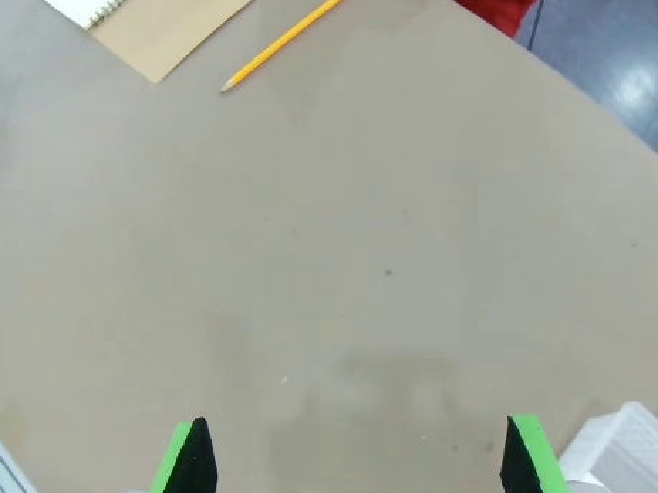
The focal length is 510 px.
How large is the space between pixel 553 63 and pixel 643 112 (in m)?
0.326

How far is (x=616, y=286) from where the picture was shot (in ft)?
1.227

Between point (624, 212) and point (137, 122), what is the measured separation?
1.452 ft

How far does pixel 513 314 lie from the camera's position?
14.78 inches

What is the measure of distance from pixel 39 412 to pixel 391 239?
0.335 metres

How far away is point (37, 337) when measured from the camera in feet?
1.321

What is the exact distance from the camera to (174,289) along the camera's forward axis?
40.4cm

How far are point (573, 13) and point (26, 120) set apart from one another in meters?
1.673

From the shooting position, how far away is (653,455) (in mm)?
294

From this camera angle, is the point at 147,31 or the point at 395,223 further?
the point at 147,31

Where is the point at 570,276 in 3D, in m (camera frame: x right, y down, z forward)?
(0.191, 0.022, 0.380)

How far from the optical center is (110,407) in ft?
1.247

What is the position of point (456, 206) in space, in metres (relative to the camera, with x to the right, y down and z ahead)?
(0.102, -0.033, 0.404)

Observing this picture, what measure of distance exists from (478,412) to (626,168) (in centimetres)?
25.2

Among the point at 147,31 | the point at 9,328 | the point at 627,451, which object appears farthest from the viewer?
the point at 147,31

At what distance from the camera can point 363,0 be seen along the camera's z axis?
47.4 centimetres

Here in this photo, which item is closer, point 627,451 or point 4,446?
point 627,451

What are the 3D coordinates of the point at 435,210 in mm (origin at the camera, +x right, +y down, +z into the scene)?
(84, -29, 404)

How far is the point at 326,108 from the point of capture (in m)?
0.439

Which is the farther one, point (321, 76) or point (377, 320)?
point (321, 76)

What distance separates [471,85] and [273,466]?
0.358m

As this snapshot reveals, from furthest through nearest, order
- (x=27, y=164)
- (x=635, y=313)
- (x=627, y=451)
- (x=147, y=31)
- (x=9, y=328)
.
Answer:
(x=147, y=31) → (x=27, y=164) → (x=9, y=328) → (x=635, y=313) → (x=627, y=451)

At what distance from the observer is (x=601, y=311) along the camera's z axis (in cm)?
36.9
